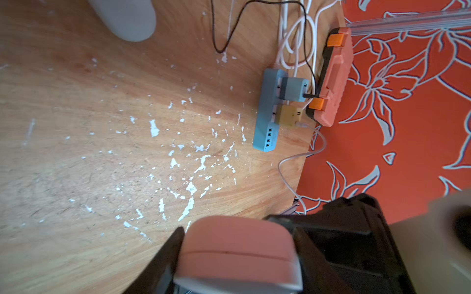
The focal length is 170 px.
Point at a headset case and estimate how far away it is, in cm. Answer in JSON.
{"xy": [237, 252], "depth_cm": 6.6}
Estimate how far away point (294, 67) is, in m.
0.38
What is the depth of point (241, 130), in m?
0.32
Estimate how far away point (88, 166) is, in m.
0.16
